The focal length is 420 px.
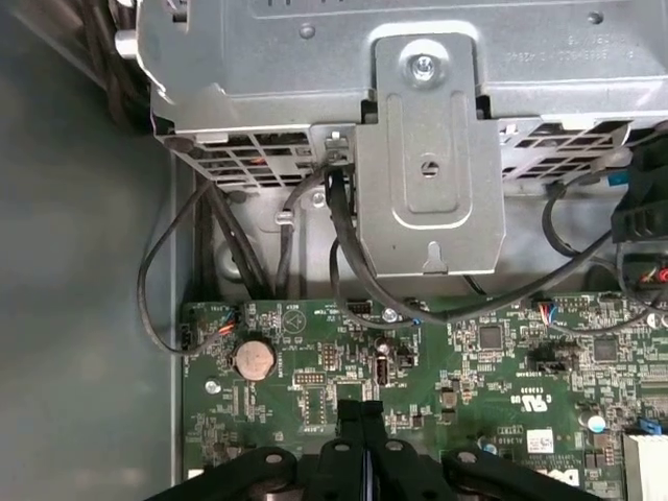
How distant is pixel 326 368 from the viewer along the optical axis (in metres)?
0.216

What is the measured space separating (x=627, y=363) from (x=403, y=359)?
11.5 cm

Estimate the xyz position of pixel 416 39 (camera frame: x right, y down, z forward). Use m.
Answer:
(0.030, -0.075, 0.143)

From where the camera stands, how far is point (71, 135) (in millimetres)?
141

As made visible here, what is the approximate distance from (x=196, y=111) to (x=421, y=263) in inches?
3.73

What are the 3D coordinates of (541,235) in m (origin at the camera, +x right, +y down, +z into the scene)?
(0.117, -0.011, 0.230)

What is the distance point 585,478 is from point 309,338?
0.512ft

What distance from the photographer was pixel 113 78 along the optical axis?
14.5 cm

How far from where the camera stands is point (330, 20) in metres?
0.145

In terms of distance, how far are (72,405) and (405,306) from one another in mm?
127

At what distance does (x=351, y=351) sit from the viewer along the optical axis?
0.217 metres

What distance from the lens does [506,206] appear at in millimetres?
234

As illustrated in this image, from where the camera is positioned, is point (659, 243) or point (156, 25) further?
point (659, 243)

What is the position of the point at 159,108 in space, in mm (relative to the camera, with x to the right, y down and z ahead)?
(-62, -53, 147)

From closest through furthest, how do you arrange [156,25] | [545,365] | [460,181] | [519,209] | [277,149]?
[156,25] → [460,181] → [277,149] → [545,365] → [519,209]

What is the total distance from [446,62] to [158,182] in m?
0.143

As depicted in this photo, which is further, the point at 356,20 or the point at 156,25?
the point at 356,20

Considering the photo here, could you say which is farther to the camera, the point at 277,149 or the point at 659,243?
the point at 659,243

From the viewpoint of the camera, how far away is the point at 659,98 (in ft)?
0.463

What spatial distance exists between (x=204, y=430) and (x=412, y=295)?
13.1 cm

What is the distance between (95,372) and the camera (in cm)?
15.0

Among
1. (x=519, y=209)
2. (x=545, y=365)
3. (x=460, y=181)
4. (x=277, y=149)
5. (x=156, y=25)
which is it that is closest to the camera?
(x=156, y=25)

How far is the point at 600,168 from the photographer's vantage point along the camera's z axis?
20.0 cm
